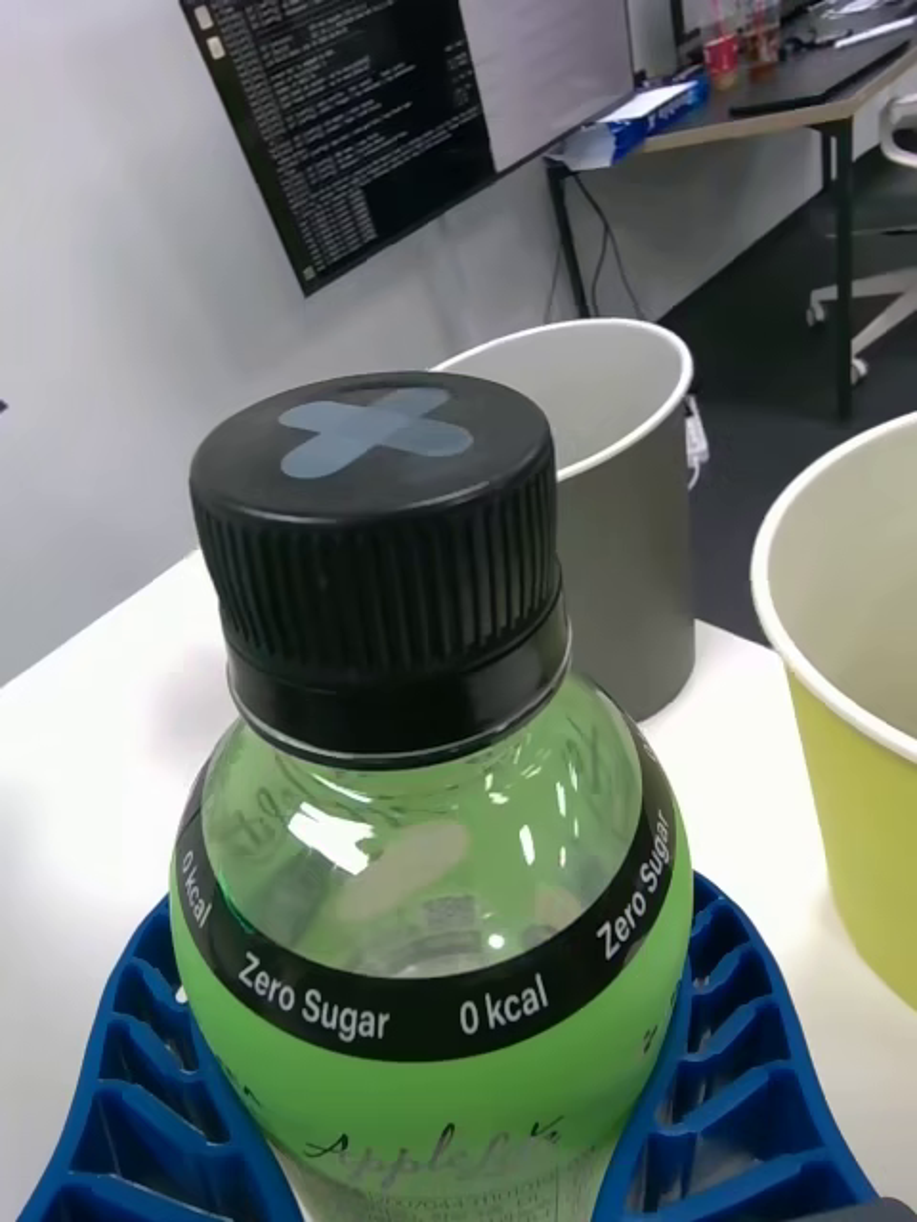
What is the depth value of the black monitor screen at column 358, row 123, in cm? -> 147.7 cm.
